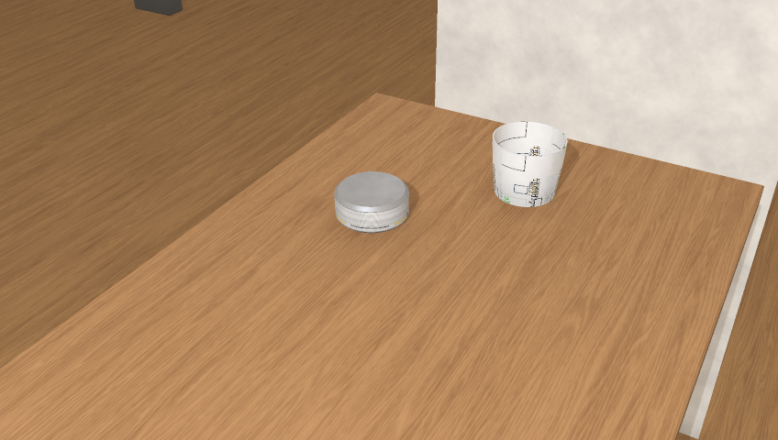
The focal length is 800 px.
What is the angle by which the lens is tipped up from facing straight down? 56°
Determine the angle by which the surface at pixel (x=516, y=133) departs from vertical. 4°
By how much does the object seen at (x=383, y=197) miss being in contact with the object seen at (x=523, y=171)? 107 mm
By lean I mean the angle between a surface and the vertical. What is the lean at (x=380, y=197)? 90°
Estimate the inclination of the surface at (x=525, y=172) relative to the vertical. 5°
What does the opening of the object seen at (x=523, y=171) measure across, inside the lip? 83 mm
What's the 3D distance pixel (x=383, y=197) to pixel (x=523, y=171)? 162 mm
